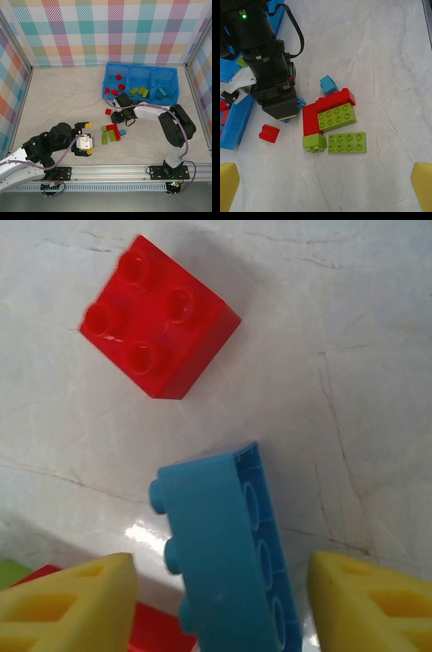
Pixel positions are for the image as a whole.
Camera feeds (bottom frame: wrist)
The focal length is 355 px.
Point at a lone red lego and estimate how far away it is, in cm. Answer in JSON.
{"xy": [158, 317], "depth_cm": 9.1}
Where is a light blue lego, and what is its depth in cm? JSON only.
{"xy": [225, 552], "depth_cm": 7.1}
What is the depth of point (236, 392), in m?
0.108
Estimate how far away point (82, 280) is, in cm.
12.0
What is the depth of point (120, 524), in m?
0.123
